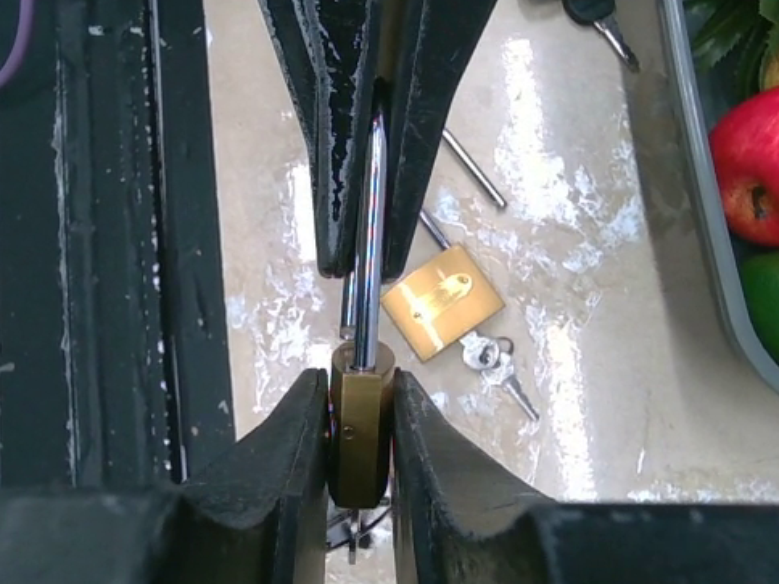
Before I do anything, I need to know how wide the brass padlock @ <445, 298> is. -> Approximately 5.5 cm
Tell me the distance from the viewpoint to the brass padlock @ <445, 298>. -> Approximately 35.0 cm
